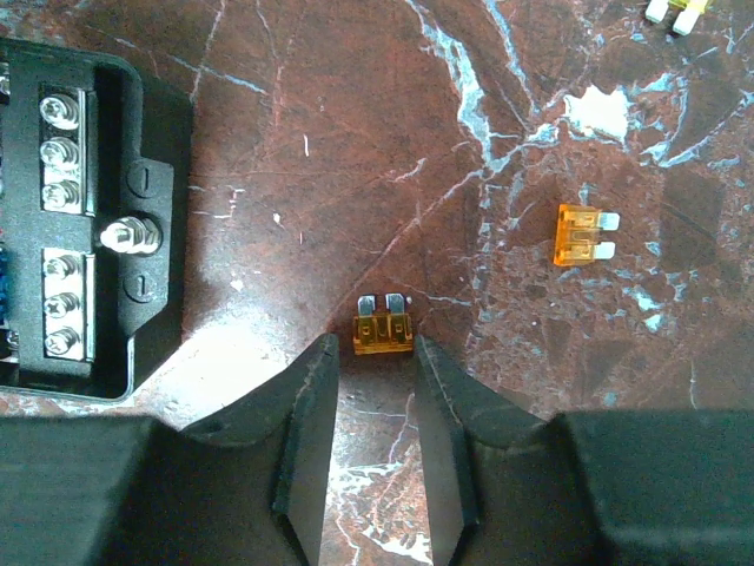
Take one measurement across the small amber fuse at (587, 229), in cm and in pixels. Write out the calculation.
Actual span ≈ 1.8 cm
Edge pixels: (584, 264), (589, 207)
Apparent span = √((589 − 584)² + (264 − 207)²) = 57 px
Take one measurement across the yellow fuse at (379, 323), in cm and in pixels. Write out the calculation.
Actual span ≈ 1.8 cm
Edge pixels: (353, 325), (410, 321)
Apparent span = √((410 − 353)² + (325 − 321)²) = 57 px
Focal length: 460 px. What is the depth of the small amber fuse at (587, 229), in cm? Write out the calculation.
Depth = focal length × actual span / apparent span = 460 × 1.8 / 57 = 14.5 cm
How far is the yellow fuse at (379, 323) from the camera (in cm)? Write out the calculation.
Depth = focal length × actual span / apparent span = 460 × 1.8 / 57 = 14.5 cm
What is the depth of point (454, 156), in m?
0.14
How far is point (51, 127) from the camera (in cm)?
11.1
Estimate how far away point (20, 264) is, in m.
0.12
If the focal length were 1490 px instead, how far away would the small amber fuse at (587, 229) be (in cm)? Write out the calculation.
Depth = focal length × actual span / apparent span = 1490 × 1.8 / 57 = 47.1 cm
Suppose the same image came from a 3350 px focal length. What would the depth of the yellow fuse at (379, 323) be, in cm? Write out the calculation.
Depth = focal length × actual span / apparent span = 3350 × 1.8 / 57 = 105.8 cm
